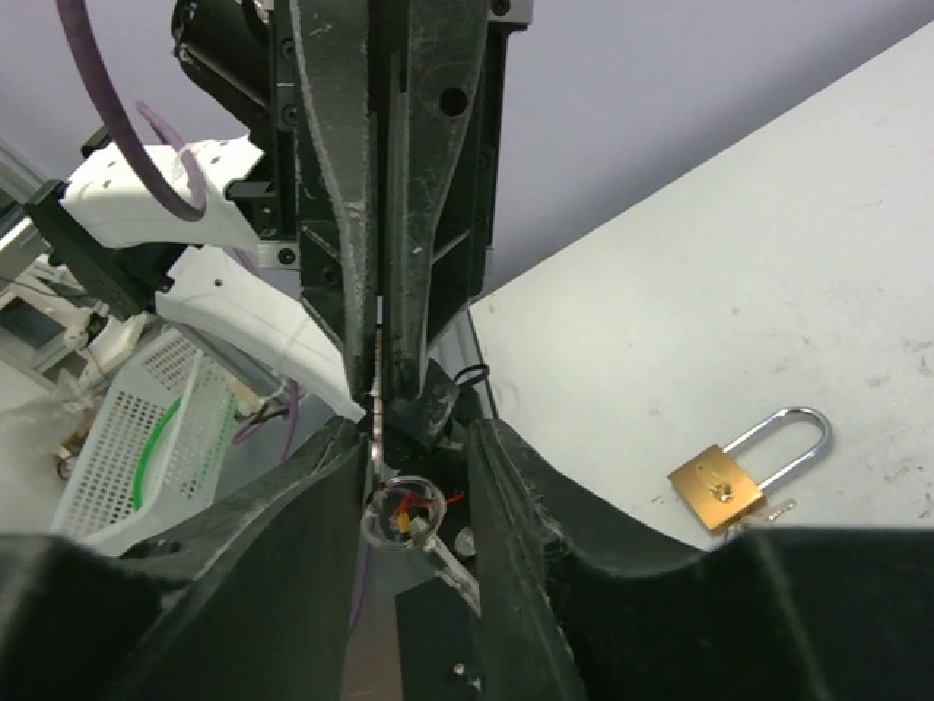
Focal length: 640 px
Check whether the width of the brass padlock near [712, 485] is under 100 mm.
Yes
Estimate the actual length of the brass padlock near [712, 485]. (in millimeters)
Estimated 118 mm.
